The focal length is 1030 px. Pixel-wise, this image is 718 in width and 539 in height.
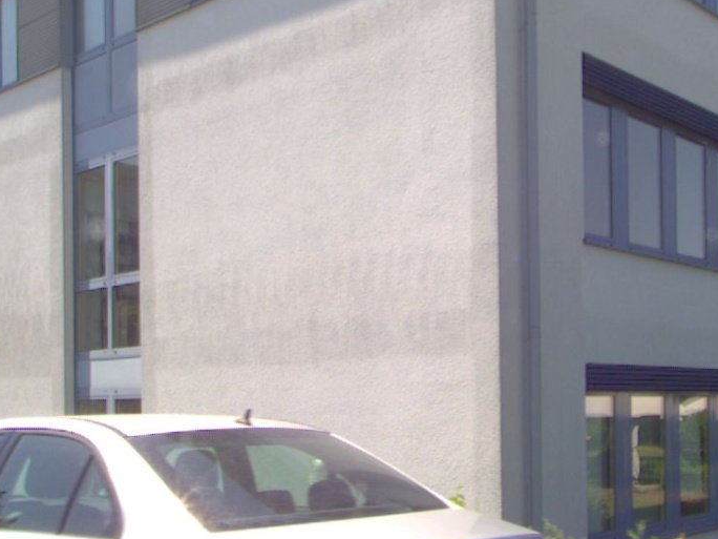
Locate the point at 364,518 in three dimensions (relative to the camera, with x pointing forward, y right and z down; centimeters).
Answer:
(350, 2, 83)

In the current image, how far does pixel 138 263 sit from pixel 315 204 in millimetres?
4870

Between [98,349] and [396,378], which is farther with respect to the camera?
[98,349]

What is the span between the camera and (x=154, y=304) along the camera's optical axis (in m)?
13.5

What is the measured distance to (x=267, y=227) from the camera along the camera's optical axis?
1220cm

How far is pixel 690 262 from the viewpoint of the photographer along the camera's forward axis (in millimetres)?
13314

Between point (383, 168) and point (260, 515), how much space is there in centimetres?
784

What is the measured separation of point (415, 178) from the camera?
35.1ft

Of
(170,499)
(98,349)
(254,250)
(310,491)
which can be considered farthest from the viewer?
(98,349)

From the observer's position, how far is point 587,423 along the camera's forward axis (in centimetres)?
1086

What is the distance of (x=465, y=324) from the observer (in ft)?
33.2

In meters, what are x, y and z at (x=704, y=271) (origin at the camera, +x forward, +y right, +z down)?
(13.20, 4.34, 0.05)

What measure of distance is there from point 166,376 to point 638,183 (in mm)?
6361

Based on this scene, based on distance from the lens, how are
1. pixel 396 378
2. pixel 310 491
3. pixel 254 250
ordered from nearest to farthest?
1. pixel 310 491
2. pixel 396 378
3. pixel 254 250

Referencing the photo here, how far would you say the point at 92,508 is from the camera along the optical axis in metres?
3.56

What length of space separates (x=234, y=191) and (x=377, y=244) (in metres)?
2.46

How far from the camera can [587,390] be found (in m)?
10.9

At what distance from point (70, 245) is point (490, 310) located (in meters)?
7.65

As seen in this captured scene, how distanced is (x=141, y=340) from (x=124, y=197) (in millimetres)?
3191

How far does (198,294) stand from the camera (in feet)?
42.5

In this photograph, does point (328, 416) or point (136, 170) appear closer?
point (328, 416)

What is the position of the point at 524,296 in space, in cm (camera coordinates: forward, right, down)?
(1014, 160, 27)

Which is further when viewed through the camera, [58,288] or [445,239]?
[58,288]
